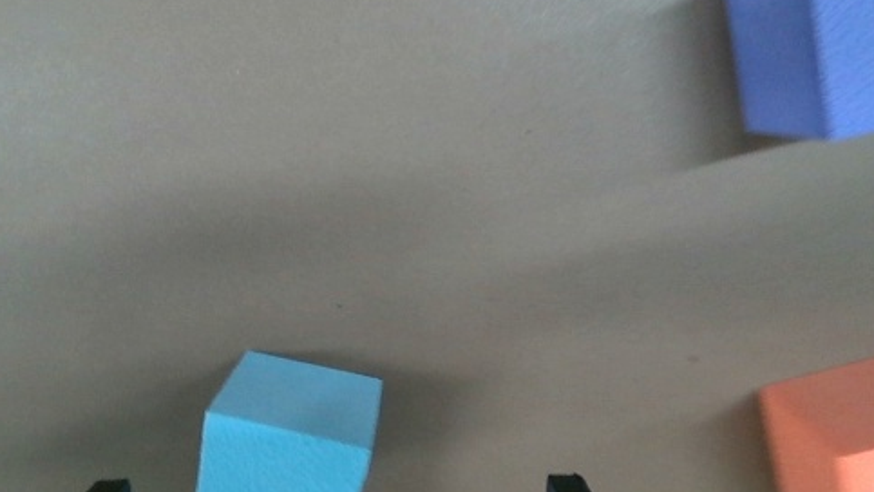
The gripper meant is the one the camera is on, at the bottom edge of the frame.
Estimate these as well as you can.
How far away is the orange block at <864, 436> from the hand's fingertips?
1. 10.5 cm
2. 19.6 cm
2. 19.6 cm
Operator question: is the blue block at <288, 431> to the gripper's left in this view?
1. Yes
2. No
1. Yes
After going 10 cm forward, am I still short of the blue block at <288, 431>?
1. Yes
2. No
2. No
